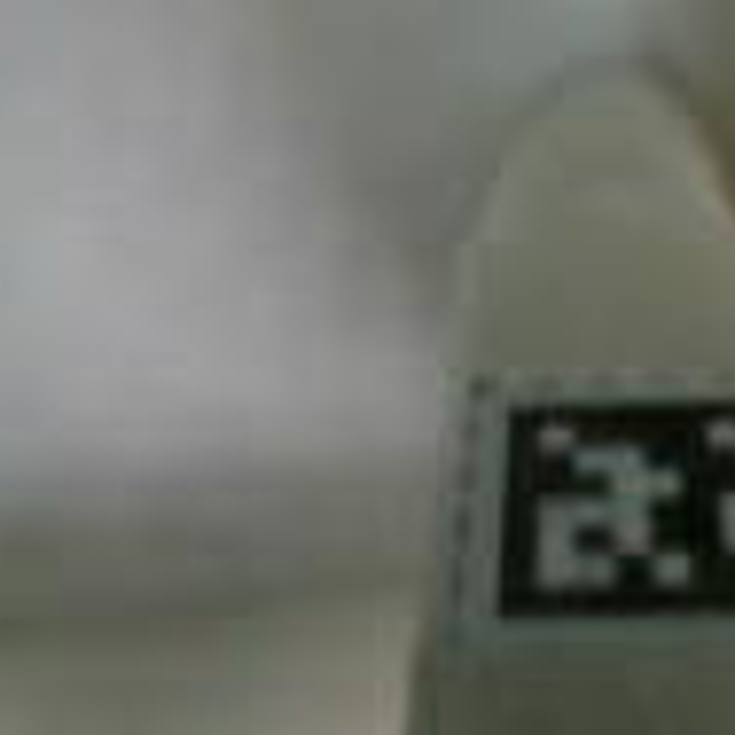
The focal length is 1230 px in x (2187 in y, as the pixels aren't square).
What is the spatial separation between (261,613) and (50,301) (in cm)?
3.3

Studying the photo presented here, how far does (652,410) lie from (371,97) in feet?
0.21

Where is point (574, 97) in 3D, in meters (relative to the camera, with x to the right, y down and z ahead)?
(0.023, -0.017, 0.137)

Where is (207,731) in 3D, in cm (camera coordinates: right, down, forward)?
(-1.8, 2.4, 15.1)

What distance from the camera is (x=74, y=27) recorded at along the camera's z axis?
0.490ft

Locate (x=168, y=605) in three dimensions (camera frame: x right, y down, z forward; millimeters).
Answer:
(-25, 17, 163)

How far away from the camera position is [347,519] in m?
0.16

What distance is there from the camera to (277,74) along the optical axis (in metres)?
0.15

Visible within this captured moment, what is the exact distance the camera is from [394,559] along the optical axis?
158 mm

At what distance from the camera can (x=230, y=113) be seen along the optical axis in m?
0.15

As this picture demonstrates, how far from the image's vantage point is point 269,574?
0.527 feet

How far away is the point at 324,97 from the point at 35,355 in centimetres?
4.0

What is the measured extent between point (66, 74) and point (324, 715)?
0.05 metres

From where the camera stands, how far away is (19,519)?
0.16m

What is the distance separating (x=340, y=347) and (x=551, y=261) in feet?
0.17

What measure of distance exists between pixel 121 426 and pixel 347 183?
0.110 feet

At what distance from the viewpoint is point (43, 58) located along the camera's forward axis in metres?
0.15

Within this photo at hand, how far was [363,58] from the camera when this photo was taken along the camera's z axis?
145 millimetres
